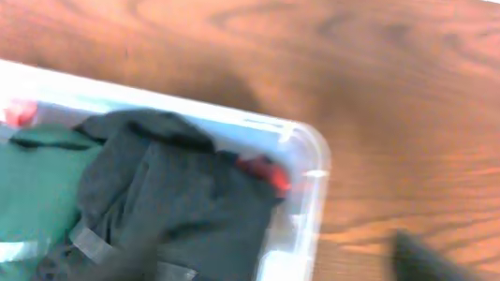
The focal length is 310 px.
The arm's lateral step to align the jaws with the green garment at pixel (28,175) is 6.5 inches left.
The approach-axis offset between the TCP and the green garment is 3.9 inches.
